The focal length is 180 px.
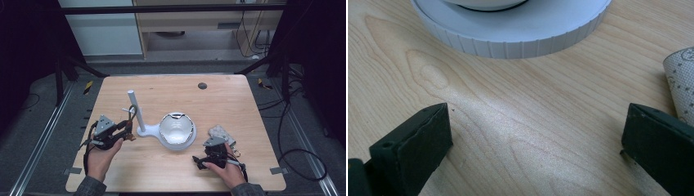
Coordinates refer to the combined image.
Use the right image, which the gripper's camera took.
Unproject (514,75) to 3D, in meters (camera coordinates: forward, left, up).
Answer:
(0.114, 0.004, 0.015)

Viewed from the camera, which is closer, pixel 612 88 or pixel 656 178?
pixel 656 178

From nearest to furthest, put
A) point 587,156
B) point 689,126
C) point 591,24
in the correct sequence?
point 689,126, point 587,156, point 591,24

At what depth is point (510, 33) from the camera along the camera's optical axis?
0.373 ft

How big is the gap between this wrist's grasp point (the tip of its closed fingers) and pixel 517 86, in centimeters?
1.9

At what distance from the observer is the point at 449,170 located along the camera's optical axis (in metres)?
0.09

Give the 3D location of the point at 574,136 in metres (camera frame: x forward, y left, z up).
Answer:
(0.096, -0.029, -0.021)

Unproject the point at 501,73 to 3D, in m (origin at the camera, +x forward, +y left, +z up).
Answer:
(0.115, 0.012, 0.017)

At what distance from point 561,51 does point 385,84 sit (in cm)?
11.8

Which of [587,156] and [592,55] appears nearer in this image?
[587,156]

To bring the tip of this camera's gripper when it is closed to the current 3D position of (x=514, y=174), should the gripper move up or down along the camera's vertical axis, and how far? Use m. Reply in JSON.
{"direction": "down", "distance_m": 0.029}

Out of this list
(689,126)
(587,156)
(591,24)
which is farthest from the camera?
(591,24)

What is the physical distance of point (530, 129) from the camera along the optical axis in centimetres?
9.8

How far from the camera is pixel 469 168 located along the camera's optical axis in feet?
0.29

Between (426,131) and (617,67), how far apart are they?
0.381 feet

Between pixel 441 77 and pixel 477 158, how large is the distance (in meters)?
0.06

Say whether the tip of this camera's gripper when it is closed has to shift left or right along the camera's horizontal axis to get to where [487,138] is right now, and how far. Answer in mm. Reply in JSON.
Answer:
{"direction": "left", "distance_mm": 27}

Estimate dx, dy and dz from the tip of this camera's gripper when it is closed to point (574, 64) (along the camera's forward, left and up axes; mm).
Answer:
(5, -27, 31)

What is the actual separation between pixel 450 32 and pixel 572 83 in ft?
0.28

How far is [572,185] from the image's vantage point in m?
0.09

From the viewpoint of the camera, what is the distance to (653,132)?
0.219 feet

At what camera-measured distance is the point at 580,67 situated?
0.12 m

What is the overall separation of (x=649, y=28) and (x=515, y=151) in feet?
0.44

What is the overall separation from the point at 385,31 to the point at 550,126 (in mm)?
141

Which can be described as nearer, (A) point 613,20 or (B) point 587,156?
(B) point 587,156

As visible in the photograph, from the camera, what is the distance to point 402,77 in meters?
0.11

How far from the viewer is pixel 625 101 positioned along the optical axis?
0.10 m
